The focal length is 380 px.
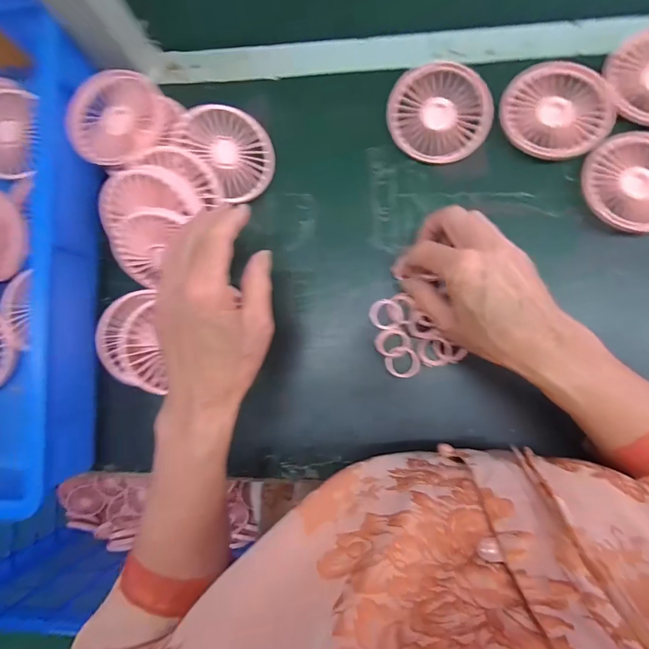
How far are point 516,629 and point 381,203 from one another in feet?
1.043

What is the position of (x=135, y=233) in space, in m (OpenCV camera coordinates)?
(-0.163, -0.079, 0.326)

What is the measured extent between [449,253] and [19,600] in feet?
3.706

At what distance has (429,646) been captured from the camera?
15.0 centimetres

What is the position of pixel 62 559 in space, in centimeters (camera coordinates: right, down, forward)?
(-63.5, 57.1, 91.7)

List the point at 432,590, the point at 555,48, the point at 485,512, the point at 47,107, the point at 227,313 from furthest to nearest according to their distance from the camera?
1. the point at 555,48
2. the point at 47,107
3. the point at 227,313
4. the point at 485,512
5. the point at 432,590

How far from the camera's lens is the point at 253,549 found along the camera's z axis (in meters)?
0.205

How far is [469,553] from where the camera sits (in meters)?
0.190

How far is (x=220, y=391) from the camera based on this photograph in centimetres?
24.3

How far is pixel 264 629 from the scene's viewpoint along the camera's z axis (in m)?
0.177

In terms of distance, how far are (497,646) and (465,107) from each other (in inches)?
15.37

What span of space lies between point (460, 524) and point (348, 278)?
0.743 ft

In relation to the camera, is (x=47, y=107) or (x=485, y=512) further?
(x=47, y=107)

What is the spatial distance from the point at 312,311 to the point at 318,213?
0.096 metres

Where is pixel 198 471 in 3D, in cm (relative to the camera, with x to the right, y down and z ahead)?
(-8.1, 9.4, 24.2)

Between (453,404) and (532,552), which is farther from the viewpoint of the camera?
(453,404)

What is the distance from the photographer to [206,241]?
254 mm

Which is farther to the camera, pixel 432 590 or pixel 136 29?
pixel 136 29

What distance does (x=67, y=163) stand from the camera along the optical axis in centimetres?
33.2

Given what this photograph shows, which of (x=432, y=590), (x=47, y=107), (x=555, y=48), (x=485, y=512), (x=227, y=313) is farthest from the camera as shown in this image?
(x=555, y=48)

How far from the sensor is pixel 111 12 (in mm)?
334

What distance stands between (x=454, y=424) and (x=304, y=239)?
221mm

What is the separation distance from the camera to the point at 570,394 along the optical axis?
248 mm
